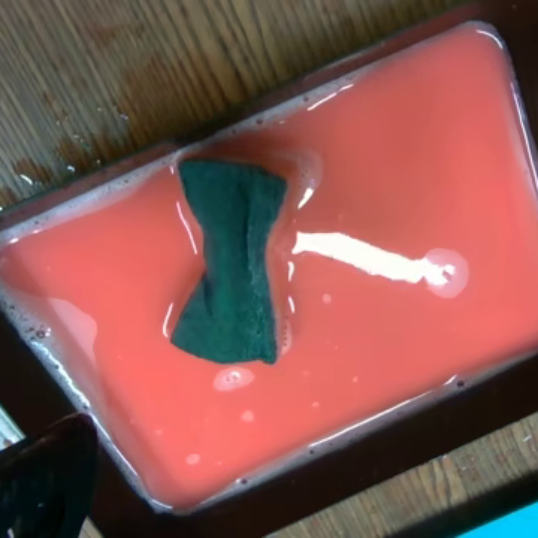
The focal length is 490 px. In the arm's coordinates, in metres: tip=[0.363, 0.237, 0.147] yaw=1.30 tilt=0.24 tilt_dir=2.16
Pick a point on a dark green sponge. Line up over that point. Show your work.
Dark green sponge: at (230, 260)
Spot straight below the gripper: (287, 259)
Gap right in the image ~ -0.026 m
Gap up in the image ~ 0.006 m
Image right, in the arm's axes = (cos(yaw), sin(yaw)) = (cos(1.30), sin(1.30)) = (0.267, 0.964)
Image up, in the arm's axes = (-sin(yaw), cos(yaw)) = (-0.964, 0.267)
Move = gap right * image right + gap up * image up = -0.026 * (0.267, 0.964) + 0.006 * (-0.964, 0.267) = (-0.013, -0.023) m
Target = tip + move = (0.363, 0.237) + (-0.013, -0.023) = (0.350, 0.214) m
Length of the move = sqrt((-0.013)**2 + (-0.023)**2) = 0.026 m
Lined up before moving (within 0.02 m)? 0.026 >= 0.02, so no
